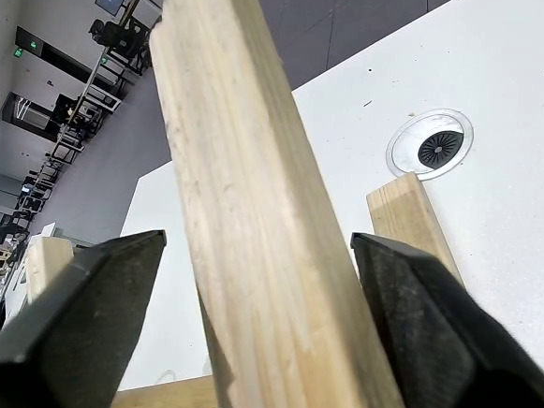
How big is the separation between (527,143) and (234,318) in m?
0.217

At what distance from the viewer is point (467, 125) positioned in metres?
0.215

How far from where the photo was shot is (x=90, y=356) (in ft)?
0.192

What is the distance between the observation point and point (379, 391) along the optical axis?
62mm

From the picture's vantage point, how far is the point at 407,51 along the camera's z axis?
283mm

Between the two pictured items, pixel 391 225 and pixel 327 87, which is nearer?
pixel 391 225

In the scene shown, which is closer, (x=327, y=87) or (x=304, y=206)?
(x=304, y=206)

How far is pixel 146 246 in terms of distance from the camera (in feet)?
0.275

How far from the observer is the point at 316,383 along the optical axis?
59 millimetres

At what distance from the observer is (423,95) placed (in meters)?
0.252

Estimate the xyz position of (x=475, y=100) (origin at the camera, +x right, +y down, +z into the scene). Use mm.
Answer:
(149, -76, 220)

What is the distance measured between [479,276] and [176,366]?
320mm

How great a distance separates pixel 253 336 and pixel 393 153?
0.221 metres

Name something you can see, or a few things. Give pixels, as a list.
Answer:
- round cable grommet (432, 144)

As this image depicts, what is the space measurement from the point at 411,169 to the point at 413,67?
0.354 feet

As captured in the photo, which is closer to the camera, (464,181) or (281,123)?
(281,123)

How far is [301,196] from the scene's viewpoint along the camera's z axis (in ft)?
0.233

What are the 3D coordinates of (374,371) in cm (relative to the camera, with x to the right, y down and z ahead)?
(2.3, 3.8, 6.3)
